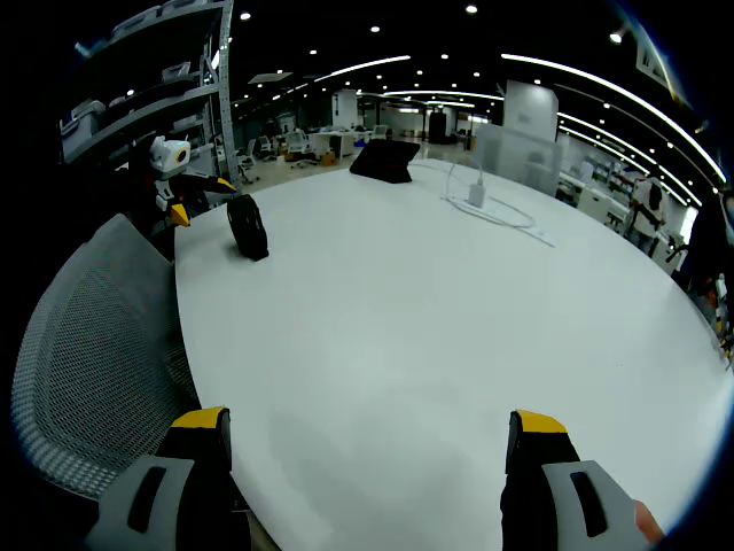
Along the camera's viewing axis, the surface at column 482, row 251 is 34 centimetres out.
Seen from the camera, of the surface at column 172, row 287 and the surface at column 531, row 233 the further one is the surface at column 531, row 233.
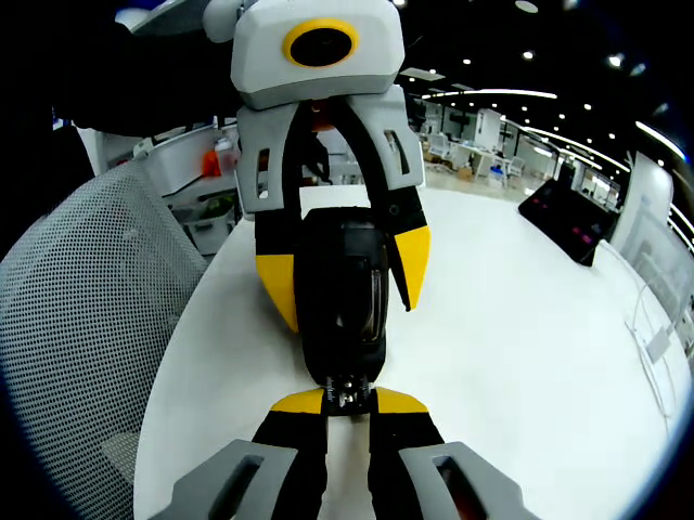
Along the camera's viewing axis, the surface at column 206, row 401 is 11 centimetres out.
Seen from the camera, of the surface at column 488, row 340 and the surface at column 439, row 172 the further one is the surface at column 439, row 172.
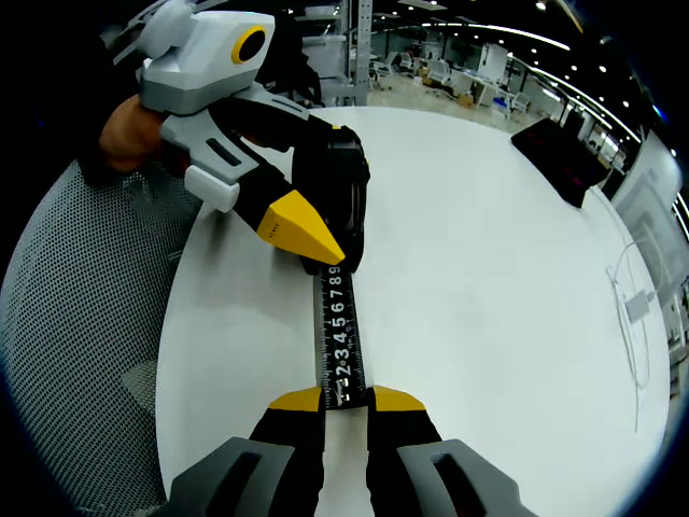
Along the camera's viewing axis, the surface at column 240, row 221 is 20 centimetres out.
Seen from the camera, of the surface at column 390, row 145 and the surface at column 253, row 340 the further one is the surface at column 390, row 145.
